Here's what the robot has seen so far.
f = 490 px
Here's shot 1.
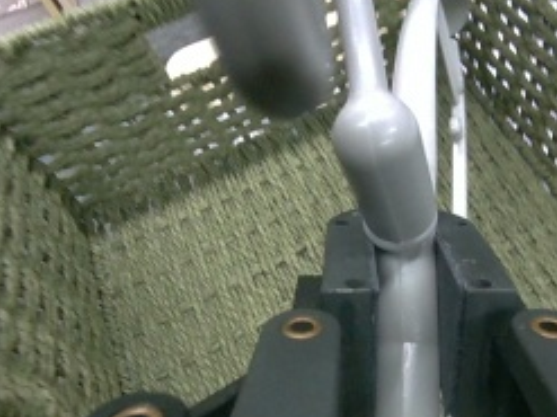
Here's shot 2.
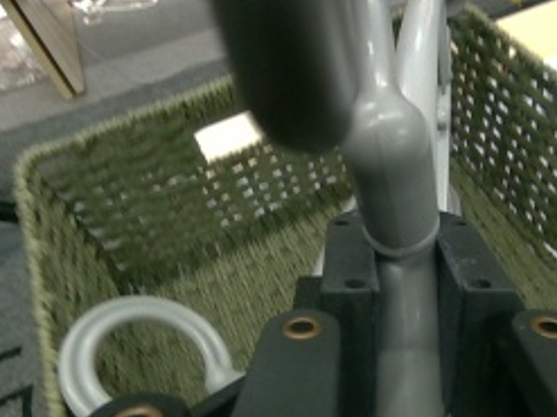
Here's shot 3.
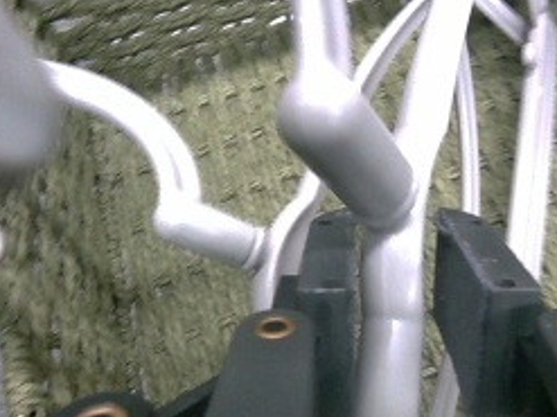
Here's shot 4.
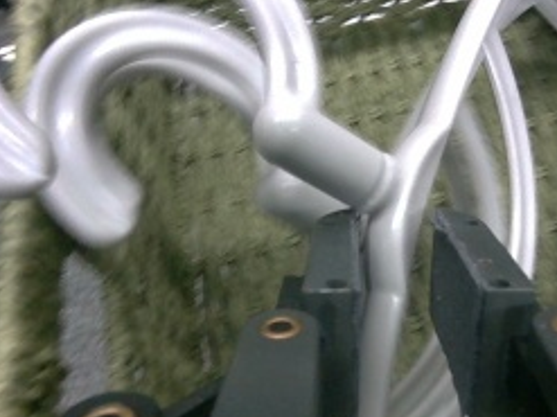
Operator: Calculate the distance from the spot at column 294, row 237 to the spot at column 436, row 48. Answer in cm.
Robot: 12.4
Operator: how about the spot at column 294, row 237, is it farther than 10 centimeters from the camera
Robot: Yes.
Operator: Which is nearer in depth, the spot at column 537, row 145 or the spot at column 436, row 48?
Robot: spot at column 537, row 145
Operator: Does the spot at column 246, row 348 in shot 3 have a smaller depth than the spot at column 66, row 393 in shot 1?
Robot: Yes.
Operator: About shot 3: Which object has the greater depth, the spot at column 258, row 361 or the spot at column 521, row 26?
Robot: spot at column 521, row 26
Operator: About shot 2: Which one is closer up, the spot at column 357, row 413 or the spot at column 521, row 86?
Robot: spot at column 357, row 413
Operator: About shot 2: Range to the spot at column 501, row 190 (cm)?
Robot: 30.5
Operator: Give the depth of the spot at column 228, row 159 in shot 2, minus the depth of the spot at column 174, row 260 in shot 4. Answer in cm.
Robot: 9.8
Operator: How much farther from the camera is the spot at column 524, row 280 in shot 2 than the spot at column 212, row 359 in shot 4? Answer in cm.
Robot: 8.1
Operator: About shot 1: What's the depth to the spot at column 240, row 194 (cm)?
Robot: 28.9
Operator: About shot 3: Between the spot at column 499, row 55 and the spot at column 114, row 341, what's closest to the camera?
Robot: spot at column 114, row 341
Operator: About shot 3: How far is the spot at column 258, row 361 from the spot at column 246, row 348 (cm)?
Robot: 0.4
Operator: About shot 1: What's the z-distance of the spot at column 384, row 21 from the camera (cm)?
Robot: 27.3
